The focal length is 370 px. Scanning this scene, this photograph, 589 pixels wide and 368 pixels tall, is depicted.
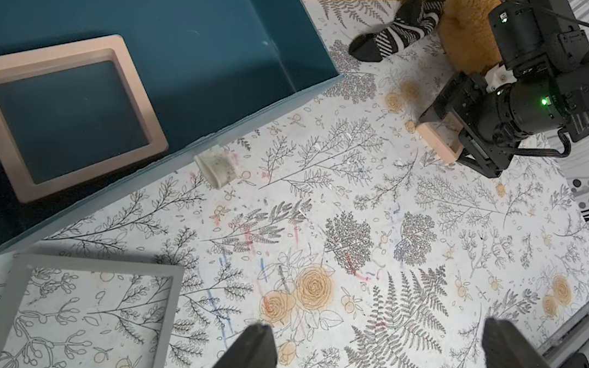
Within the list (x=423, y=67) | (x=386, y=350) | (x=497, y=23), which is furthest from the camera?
(x=423, y=67)

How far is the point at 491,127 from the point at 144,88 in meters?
0.34

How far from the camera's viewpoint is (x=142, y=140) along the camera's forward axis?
0.24 m

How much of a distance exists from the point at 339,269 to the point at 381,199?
94 mm

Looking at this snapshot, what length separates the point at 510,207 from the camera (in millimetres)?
511

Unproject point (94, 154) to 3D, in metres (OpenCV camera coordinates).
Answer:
(-0.105, -0.017, 0.229)

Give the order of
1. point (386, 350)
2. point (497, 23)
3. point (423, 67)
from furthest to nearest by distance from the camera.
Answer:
point (423, 67) → point (386, 350) → point (497, 23)

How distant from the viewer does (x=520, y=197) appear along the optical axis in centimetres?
52.3

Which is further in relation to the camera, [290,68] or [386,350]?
[386,350]

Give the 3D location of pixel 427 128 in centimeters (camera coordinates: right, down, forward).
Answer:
(18.3, -7.0, 47.5)

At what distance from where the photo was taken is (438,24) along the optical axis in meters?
0.54

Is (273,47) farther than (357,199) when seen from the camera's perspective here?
No

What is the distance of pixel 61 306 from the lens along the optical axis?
332 millimetres

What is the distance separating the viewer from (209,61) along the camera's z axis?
25.8 cm

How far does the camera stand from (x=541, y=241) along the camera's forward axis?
51.7 centimetres

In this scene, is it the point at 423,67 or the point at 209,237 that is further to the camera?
the point at 423,67

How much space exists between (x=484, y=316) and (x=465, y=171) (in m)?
0.18

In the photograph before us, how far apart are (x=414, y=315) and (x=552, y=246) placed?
285 mm

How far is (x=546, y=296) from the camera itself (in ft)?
1.62

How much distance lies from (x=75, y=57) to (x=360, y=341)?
33.3cm

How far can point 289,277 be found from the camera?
38.8cm

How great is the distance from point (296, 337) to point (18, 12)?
309mm

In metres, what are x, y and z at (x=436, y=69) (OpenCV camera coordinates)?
(0.221, -0.166, 0.527)
